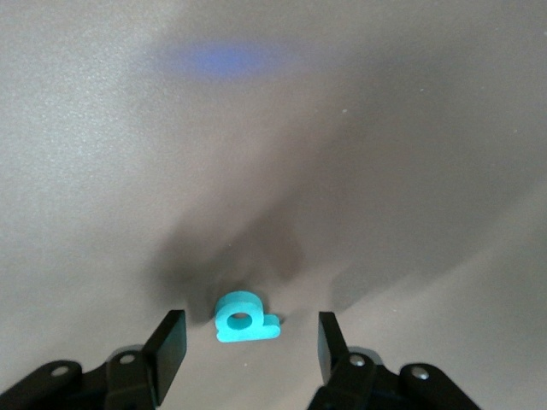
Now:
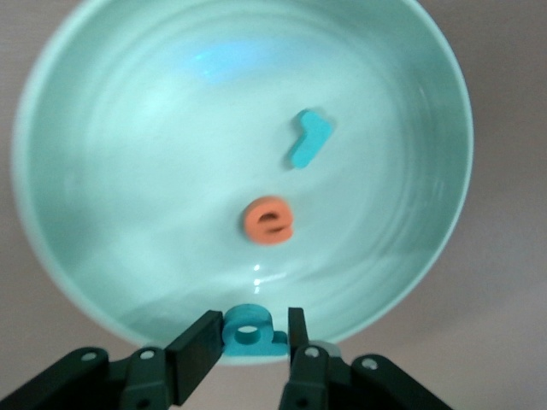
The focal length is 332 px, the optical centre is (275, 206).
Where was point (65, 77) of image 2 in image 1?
out of view
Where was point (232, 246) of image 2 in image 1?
out of view
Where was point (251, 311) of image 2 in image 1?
moved
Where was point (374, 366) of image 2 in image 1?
on the gripper
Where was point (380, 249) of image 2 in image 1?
out of view
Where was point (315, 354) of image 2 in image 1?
on the gripper
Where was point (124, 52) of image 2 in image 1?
out of view
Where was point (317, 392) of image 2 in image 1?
on the gripper
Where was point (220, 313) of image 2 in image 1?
on the gripper
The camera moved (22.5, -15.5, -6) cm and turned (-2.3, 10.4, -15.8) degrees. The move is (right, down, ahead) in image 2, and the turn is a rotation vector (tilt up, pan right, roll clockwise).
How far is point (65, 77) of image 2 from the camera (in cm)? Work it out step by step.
Match in image 1: out of view, so can't triangulate
Estimated depth ≈ 11.9 cm
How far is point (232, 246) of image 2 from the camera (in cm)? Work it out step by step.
Match in image 1: out of view, so can't triangulate
Estimated depth ≈ 18.0 cm
